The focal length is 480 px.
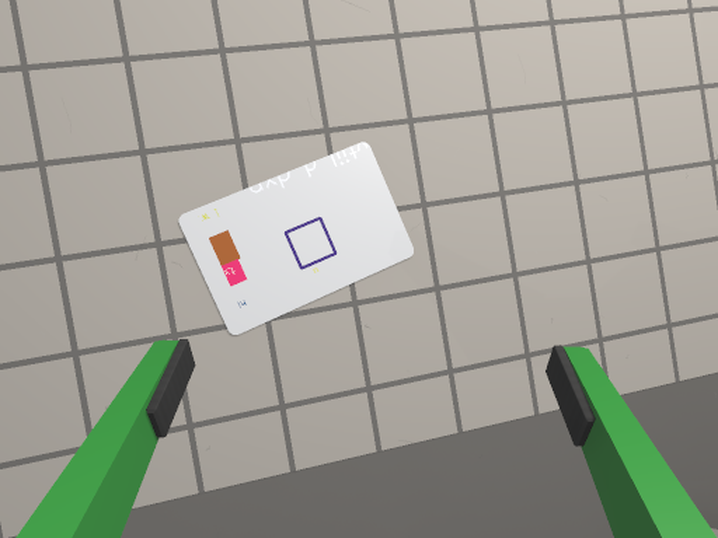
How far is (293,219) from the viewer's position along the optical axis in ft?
0.661

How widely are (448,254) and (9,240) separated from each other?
177 millimetres

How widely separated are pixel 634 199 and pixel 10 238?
0.888 ft

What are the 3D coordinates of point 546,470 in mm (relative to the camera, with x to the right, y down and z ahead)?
(87, 93, 222)

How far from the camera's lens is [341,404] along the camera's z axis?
205 mm

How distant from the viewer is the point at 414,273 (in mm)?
211

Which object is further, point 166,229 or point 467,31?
point 467,31

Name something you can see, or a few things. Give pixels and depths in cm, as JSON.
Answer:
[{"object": "card", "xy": [296, 237], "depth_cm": 20.2}]

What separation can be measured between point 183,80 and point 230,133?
0.028 meters

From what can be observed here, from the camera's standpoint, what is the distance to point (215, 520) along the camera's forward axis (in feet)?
0.646

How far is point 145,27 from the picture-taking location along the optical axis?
0.193 m

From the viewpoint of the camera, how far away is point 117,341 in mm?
191

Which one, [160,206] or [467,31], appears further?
[467,31]

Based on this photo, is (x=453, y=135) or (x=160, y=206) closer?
(x=160, y=206)

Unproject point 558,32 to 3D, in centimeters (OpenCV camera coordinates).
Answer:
(9.3, -11.0, 22.3)

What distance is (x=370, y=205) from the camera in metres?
0.207

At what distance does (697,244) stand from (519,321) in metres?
0.101

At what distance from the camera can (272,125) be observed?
201mm
